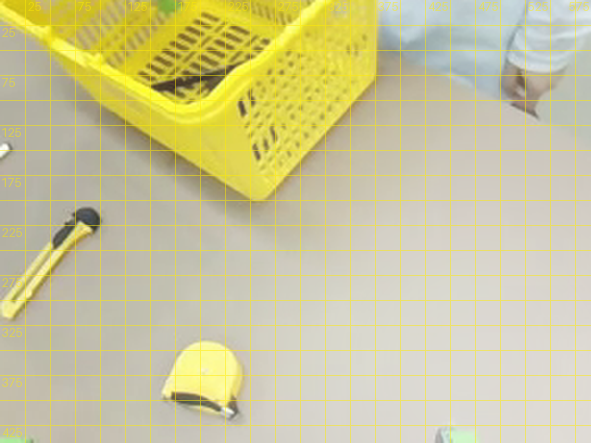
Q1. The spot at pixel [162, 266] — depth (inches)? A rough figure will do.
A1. 27 inches

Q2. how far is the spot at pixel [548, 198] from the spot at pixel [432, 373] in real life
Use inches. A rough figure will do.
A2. 8 inches

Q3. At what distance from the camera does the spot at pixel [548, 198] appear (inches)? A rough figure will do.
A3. 24 inches

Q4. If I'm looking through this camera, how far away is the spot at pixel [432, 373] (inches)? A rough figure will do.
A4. 22 inches

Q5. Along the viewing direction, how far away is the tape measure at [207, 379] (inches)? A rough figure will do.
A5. 23 inches

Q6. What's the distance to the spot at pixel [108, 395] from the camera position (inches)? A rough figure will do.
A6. 25 inches

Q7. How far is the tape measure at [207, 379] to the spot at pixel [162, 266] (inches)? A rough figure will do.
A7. 6 inches

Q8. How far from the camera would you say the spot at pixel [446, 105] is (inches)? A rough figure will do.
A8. 28 inches

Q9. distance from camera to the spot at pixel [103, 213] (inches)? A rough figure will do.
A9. 29 inches

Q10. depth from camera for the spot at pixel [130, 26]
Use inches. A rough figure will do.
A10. 32 inches

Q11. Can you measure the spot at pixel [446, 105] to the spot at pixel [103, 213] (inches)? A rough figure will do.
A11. 15 inches

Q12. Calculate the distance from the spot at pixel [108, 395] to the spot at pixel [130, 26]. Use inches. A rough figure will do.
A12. 17 inches

